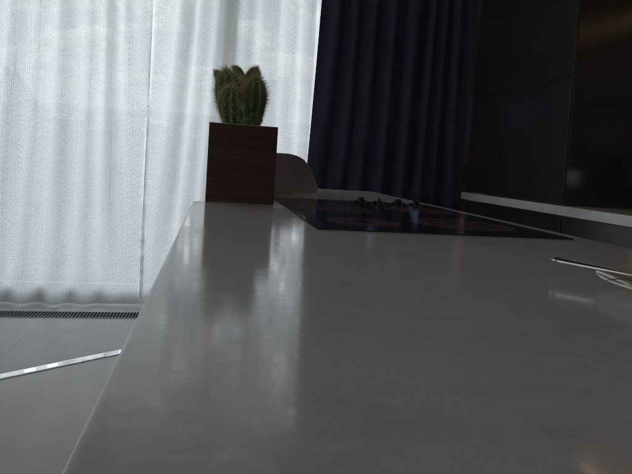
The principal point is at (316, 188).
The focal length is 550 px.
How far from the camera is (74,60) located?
2970mm

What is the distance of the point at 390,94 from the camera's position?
126 inches

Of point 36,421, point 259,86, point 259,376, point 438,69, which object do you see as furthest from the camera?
point 438,69

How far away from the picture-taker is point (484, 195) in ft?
9.87

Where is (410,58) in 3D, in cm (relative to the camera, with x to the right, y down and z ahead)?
(56, -76, 321)

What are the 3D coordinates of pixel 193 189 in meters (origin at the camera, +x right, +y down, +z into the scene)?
(-0.70, 0.01, 3.11)

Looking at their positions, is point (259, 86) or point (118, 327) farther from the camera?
point (118, 327)

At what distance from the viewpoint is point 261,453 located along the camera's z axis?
8.5 inches

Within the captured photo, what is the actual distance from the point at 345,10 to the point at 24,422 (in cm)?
302

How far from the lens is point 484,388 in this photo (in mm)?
296

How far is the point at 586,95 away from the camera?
2.38 metres

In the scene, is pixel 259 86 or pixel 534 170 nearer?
pixel 259 86

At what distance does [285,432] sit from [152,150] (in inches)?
118

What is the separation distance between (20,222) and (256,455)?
318cm

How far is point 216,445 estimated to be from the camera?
0.72 ft

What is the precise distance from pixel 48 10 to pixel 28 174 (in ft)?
2.93

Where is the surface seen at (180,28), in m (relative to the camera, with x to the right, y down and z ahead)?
(-0.76, -0.90, 3.05)

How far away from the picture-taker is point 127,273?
10.1ft

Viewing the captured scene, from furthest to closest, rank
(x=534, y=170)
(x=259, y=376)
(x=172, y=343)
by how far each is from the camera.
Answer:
(x=534, y=170) > (x=172, y=343) > (x=259, y=376)

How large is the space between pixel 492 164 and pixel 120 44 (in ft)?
7.10

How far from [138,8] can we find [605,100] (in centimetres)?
242

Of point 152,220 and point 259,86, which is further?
point 152,220

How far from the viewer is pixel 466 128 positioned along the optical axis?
336 cm
